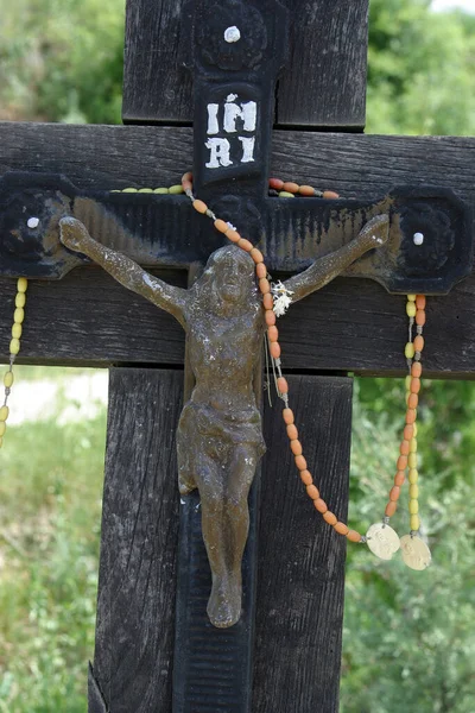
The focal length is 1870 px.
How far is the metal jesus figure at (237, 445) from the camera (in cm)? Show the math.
Edges: (225, 245), (222, 626)
Actual size: about 22.8 cm
Apparent size = sqrt((225 - 222)^2 + (626 - 245)^2) = 381 px
Distance = focal length * actual size / apparent size = 1870 * 22.8 / 381 = 111.9 cm
